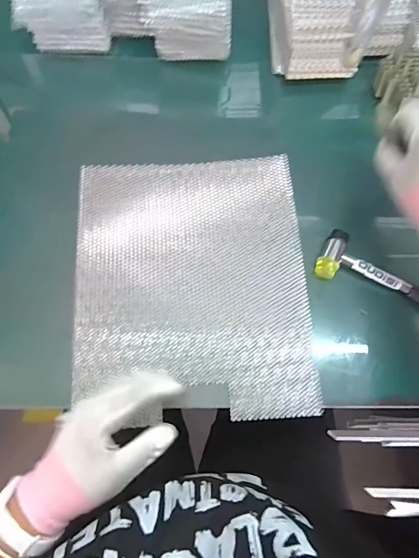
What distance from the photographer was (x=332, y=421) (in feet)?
2.22

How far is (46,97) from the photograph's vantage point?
76.7 centimetres

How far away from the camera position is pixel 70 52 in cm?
59.3

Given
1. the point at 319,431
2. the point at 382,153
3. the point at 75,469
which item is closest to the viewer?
the point at 75,469

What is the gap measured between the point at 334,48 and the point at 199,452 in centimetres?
63.9

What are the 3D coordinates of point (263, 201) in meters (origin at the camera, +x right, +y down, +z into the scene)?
(0.070, -0.100, 0.528)

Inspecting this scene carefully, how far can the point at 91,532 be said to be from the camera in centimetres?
30.4

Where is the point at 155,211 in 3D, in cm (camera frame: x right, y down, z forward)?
(-7.0, -8.8, 52.8)

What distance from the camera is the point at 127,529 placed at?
0.979 ft

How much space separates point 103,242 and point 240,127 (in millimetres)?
422

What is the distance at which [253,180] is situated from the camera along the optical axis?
1.776ft

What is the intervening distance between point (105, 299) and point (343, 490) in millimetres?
465

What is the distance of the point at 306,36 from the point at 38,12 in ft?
1.17

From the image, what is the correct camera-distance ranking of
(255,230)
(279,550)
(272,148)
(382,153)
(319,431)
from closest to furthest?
(279,550)
(382,153)
(255,230)
(319,431)
(272,148)

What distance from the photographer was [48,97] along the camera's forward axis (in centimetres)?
76.9

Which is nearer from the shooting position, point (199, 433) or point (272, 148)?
point (199, 433)

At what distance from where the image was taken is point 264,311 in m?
0.49

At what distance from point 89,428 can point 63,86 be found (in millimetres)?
674

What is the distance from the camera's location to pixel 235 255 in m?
0.51

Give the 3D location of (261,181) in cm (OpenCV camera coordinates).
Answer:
(6.8, -12.9, 54.0)

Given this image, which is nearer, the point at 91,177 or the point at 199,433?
the point at 91,177

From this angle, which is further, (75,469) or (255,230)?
(255,230)

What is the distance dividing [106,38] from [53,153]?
29.7 cm
